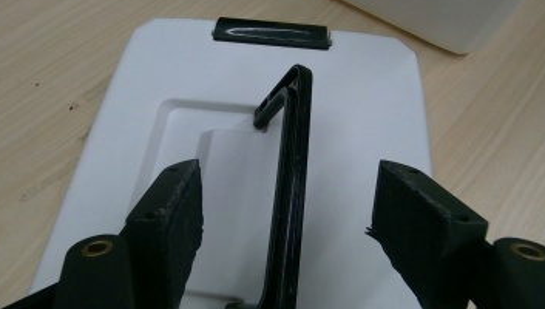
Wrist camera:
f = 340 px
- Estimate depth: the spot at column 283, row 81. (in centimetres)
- 15.0 cm.
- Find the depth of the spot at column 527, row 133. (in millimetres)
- That's 210 mm.
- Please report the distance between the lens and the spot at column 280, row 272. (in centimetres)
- I'd say 10.3 cm.
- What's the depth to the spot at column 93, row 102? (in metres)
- Its depth is about 0.212 m.
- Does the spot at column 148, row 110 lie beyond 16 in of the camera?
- No.
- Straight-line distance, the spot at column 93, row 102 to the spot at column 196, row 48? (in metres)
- Approximately 0.079 m.
